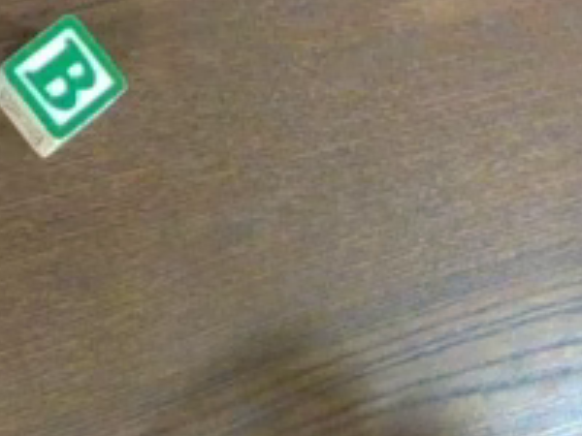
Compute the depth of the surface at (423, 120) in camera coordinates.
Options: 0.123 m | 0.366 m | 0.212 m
0.366 m
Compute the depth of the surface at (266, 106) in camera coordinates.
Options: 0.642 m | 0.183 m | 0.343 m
0.343 m
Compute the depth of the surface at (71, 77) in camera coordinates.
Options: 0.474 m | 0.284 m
0.284 m
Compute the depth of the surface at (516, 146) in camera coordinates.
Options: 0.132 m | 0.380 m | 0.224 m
0.380 m
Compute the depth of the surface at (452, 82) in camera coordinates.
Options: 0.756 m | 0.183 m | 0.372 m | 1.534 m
0.372 m
